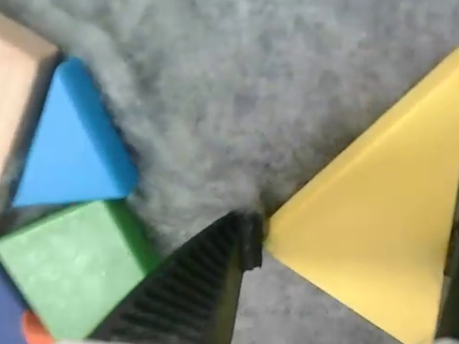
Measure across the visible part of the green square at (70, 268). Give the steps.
Actual size ≈ 3.9 cm
Edges: (26, 298), (140, 222)
Size in the image = √((140 − 26)² + (298 − 222)²) = 137 px
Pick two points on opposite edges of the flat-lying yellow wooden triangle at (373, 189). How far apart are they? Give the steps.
Actual size ≈ 3.6 cm
Edges: (311, 179), (454, 203)
Size in the image = √((454 − 311)² + (203 − 179)²) = 145 px
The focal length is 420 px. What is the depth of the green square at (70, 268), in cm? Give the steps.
Depth = focal length × actual size / size in the image = 420 × 3.9 / 137 = 12.0 cm
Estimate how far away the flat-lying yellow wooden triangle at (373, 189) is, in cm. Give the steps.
Depth = focal length × actual size / size in the image = 420 × 3.6 / 145 = 10.4 cm
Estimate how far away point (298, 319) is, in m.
0.136
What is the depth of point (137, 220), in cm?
11.8
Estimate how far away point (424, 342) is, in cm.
12.7
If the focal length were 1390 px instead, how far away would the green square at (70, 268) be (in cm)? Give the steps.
Depth = focal length × actual size / size in the image = 1390 × 3.9 / 137 = 39.6 cm
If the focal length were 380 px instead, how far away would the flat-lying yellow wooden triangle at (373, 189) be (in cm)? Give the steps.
Depth = focal length × actual size / size in the image = 380 × 3.6 / 145 = 9.4 cm
